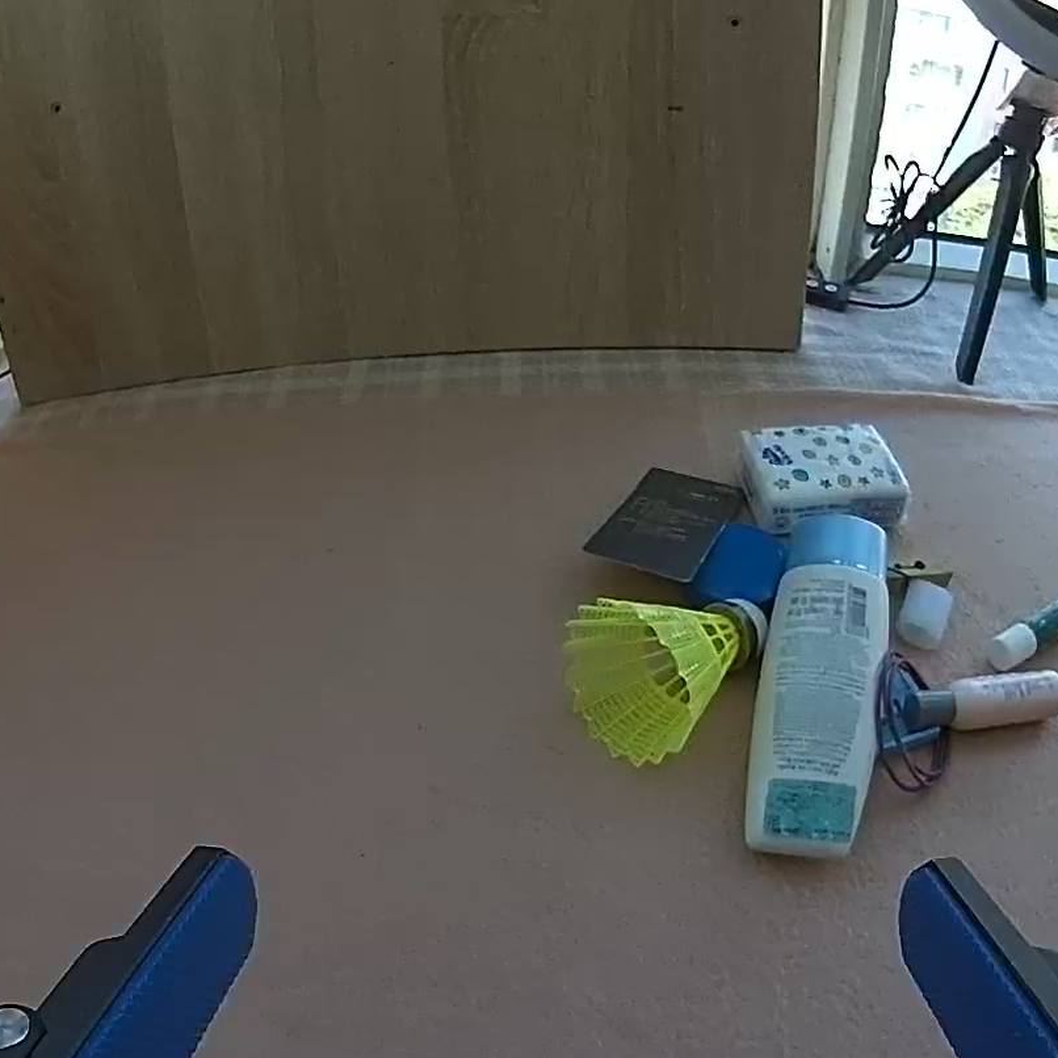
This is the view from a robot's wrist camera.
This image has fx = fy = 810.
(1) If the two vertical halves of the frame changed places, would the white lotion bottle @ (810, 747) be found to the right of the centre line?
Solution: No.
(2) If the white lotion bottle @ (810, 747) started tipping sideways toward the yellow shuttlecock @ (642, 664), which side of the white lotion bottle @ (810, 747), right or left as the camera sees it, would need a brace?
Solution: Left.
